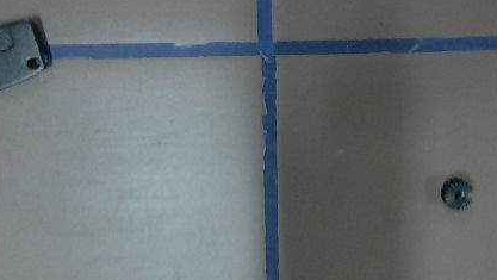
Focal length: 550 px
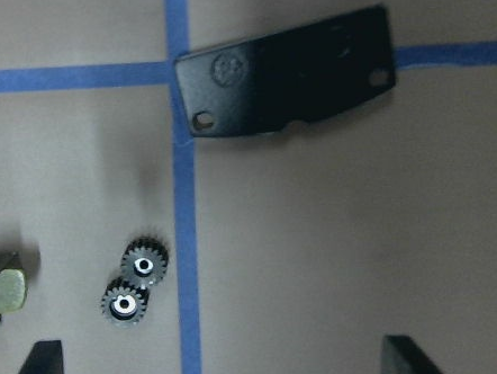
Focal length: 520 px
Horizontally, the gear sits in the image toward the left.
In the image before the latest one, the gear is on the right.
